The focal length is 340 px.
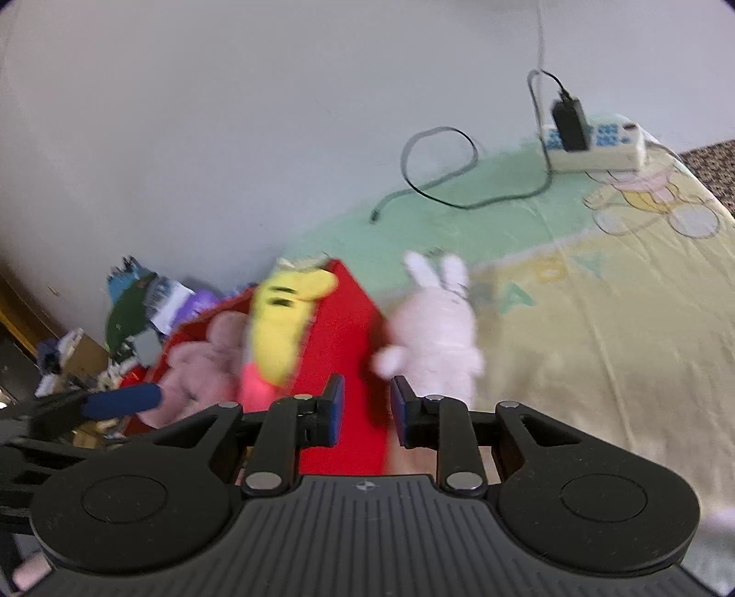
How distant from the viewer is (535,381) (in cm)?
24.8

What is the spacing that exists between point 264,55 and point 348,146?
241 millimetres

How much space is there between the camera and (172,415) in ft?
0.811

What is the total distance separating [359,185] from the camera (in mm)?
650

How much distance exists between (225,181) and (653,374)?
800 mm

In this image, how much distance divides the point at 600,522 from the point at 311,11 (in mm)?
648

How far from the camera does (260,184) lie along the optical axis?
68.5 cm

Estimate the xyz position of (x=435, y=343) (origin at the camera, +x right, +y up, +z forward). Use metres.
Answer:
(0.053, -0.035, 0.262)

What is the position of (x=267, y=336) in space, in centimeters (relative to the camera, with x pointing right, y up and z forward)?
(-6.8, -2.6, 22.4)

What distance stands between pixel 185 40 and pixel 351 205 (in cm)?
50.2

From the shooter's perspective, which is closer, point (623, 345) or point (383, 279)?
point (623, 345)

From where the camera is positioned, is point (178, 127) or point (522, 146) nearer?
point (522, 146)

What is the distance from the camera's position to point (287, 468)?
6.1 centimetres

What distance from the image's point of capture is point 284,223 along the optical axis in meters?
0.747

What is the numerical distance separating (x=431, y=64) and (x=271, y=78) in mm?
284

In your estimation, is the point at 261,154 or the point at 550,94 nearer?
the point at 550,94

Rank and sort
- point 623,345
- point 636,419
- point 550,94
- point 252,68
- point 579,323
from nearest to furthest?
1. point 636,419
2. point 623,345
3. point 579,323
4. point 550,94
5. point 252,68

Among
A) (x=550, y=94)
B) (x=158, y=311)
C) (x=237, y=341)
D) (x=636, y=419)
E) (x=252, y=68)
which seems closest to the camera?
(x=636, y=419)

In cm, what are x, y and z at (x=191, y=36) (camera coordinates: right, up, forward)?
(-33.8, 50.1, 44.6)

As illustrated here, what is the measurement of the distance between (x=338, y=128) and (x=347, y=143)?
0.109ft

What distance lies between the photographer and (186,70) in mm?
499

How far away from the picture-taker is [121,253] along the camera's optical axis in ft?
3.044

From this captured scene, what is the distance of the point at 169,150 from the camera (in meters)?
0.642
